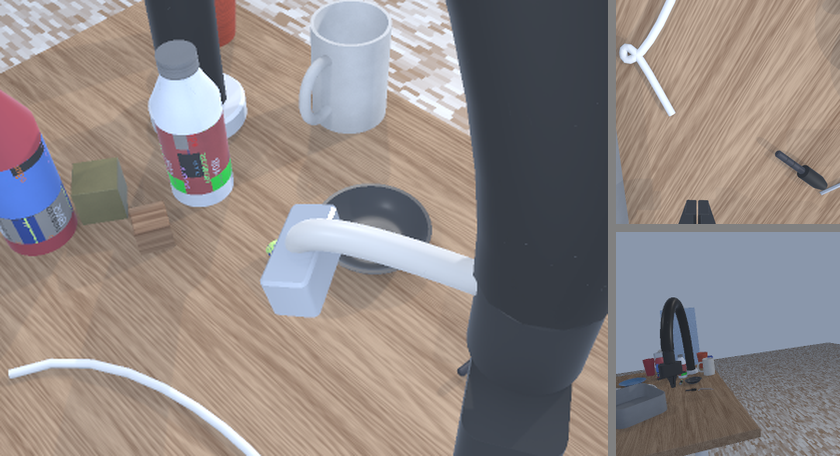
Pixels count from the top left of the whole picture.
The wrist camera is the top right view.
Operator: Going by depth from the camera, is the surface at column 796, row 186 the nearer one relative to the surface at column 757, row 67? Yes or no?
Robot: No
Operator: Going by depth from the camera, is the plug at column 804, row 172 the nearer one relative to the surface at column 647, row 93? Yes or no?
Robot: No
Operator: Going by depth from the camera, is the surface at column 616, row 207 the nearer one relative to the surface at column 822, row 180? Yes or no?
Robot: Yes
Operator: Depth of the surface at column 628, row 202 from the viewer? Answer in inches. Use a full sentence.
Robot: The surface at column 628, row 202 appears at a camera distance of 7.5 inches.
